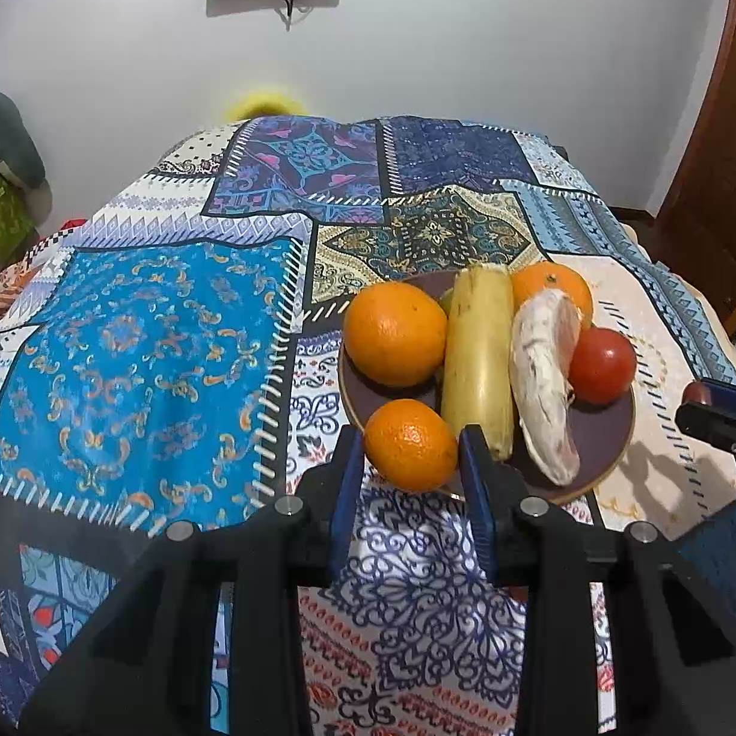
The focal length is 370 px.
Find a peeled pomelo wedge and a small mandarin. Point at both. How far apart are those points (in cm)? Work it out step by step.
Peeled pomelo wedge: pixel (545, 376), depth ≈ 15.9 cm
Small mandarin: pixel (411, 445), depth ≈ 12.5 cm
Difference across the image ≈ 6.3 cm
Depth difference = 15.9 - 12.5 = 3.4 cm
Distance = √(difference across the image² + depth difference²) = √(6.3² + 3.4²) = 7.2 cm
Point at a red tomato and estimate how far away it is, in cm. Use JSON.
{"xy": [602, 367], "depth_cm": 20.1}
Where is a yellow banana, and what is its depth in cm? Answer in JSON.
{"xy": [479, 352], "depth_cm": 18.0}
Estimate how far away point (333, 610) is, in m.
0.135
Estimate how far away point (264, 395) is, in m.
0.203
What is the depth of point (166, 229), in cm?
29.1
